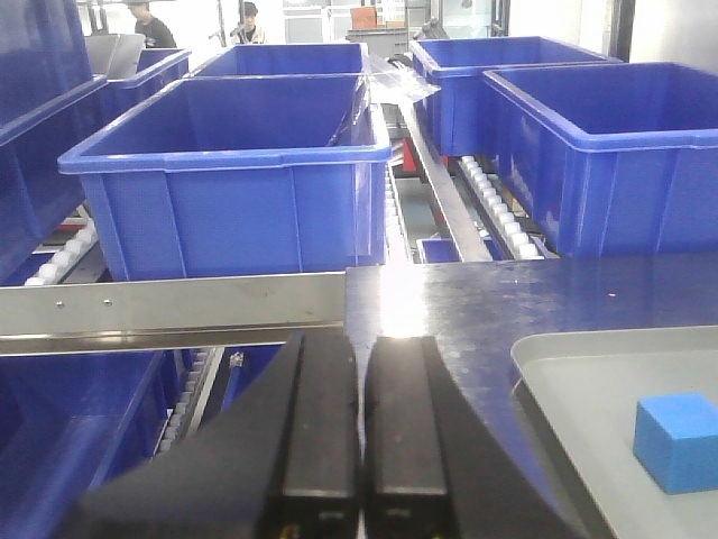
**Question:** Range to the shelf at column 169, row 308, in centimetres? Round it. Digits only.
**Answer:** 66

**Question:** How far would I have to move to get from the point at column 481, row 194 to the shelf at column 169, row 308 in a straight line, in centimetres? Round it. Digits only.
**Answer:** 53

**Question:** Please determine whether the point at column 695, row 308 is closer to the camera than the point at column 30, row 142. True or false?
**Answer:** true

**Question:** The point at column 166, row 409 or the point at column 652, row 94: which one is farther away from the camera?
**Answer:** point at column 166, row 409

